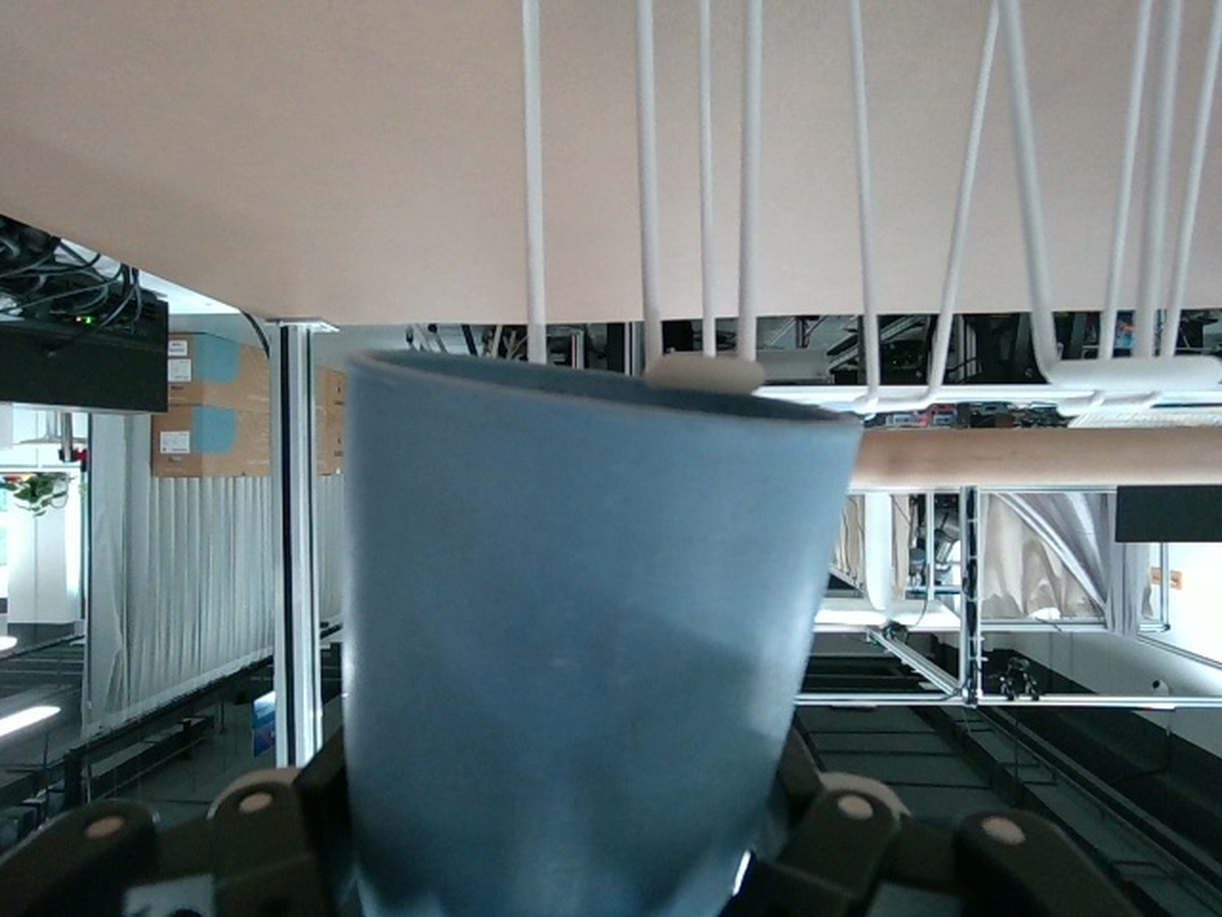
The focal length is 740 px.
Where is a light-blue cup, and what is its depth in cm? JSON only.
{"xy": [587, 562], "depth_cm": 9.0}
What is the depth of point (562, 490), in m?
0.09
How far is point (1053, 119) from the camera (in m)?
0.37
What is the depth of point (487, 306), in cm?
79.2
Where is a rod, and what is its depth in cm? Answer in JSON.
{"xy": [531, 71], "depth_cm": 31.5}
